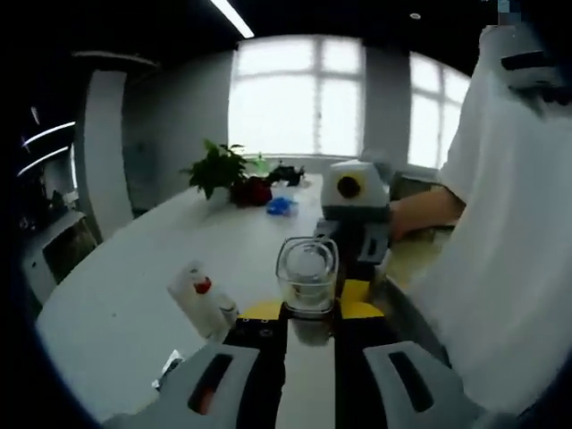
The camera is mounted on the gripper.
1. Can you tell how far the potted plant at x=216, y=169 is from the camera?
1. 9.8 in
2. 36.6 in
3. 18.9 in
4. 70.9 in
2. 36.6 in
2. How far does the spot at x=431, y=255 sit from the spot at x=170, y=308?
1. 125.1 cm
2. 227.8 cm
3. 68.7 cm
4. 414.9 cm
2. 227.8 cm
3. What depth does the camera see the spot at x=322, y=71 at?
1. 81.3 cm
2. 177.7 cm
2. 177.7 cm
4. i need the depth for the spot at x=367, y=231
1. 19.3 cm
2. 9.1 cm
1. 19.3 cm
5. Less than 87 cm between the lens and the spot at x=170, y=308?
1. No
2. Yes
2. Yes
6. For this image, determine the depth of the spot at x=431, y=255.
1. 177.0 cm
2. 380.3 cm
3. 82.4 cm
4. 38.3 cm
1. 177.0 cm
